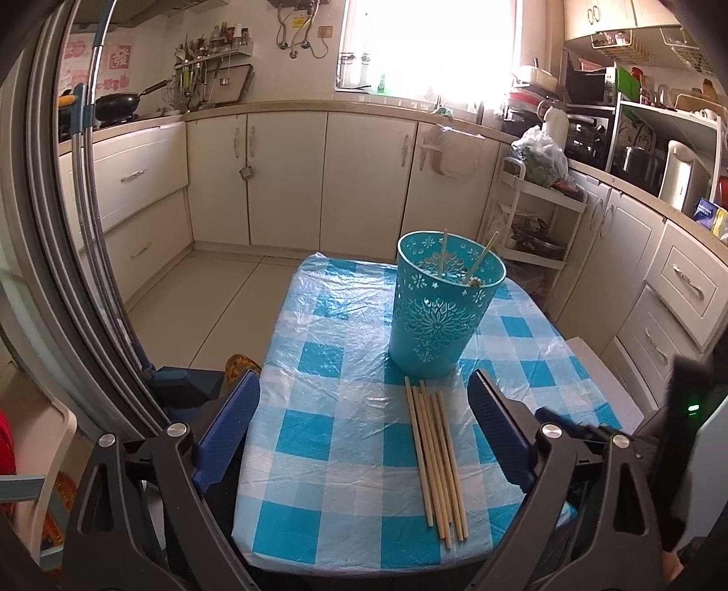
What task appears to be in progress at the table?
Sorting sticks into or out of a container.
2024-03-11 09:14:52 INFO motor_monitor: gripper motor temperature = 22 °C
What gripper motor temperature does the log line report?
22 °C
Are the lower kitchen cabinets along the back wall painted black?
No, they are white.
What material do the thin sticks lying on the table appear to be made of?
Wood or bamboo.
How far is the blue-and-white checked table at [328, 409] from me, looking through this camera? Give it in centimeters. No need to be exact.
30 cm.
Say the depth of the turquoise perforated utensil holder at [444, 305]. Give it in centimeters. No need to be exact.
27 cm.
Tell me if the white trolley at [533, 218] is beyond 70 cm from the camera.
Yes.
